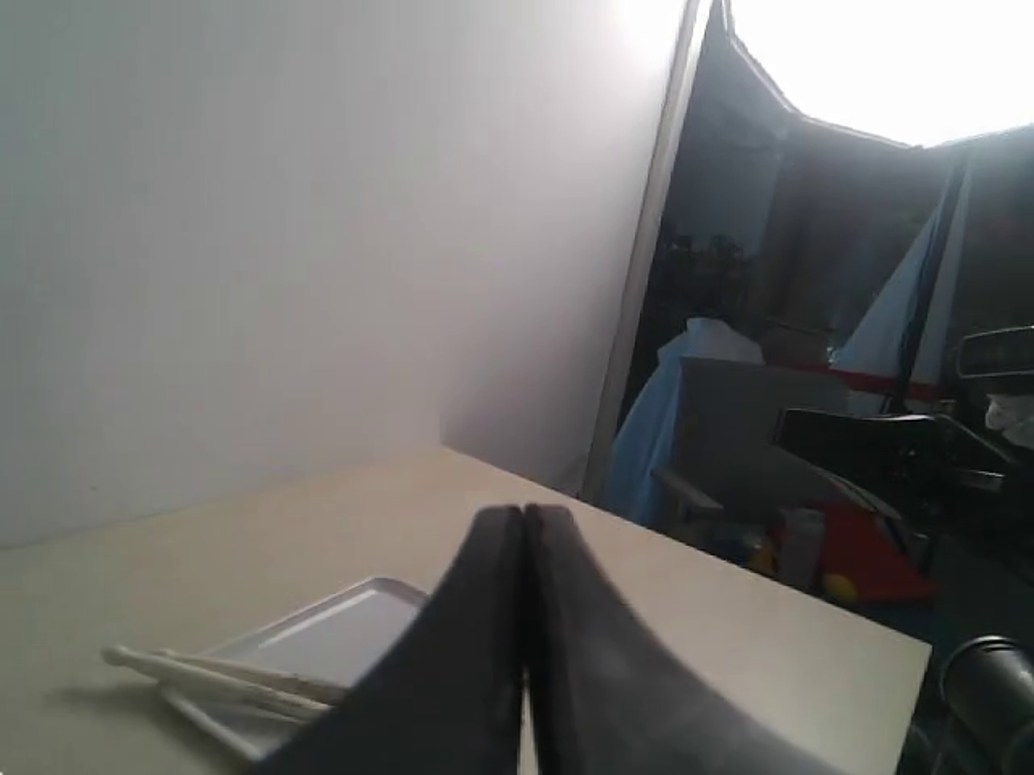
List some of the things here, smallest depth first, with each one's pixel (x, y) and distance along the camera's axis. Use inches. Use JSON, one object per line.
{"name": "white wooden stick", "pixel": [193, 678], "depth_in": 22.1}
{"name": "white wooden stick", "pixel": [314, 688], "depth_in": 22.6}
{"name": "gray tray", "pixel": [340, 636], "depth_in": 26.5}
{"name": "light blue cloth", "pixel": [643, 443], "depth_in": 76.5}

